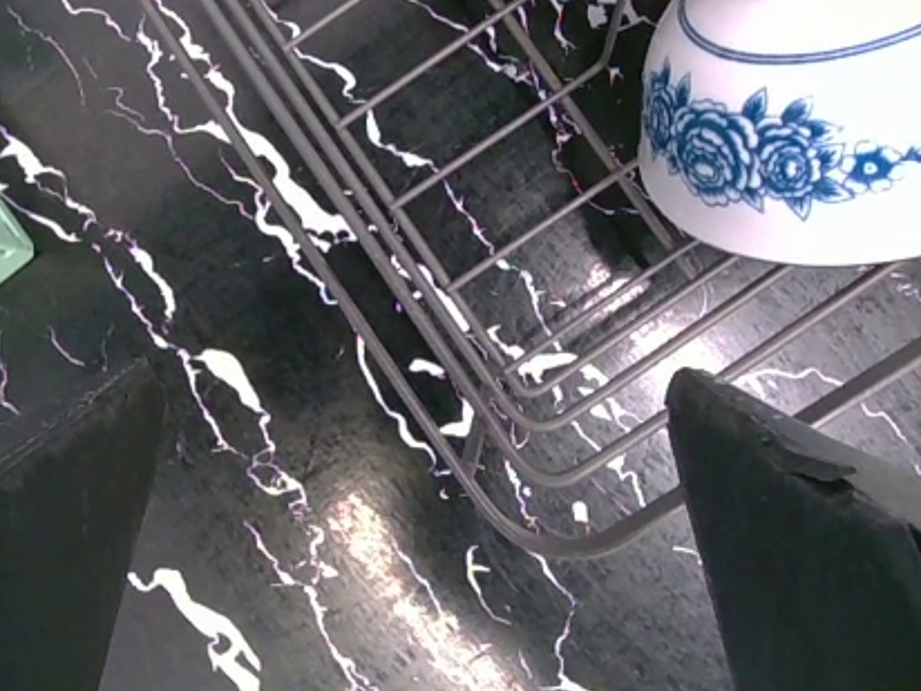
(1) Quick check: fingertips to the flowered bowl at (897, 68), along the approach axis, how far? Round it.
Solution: 7 cm.
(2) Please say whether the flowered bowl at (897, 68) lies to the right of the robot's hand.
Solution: Yes.
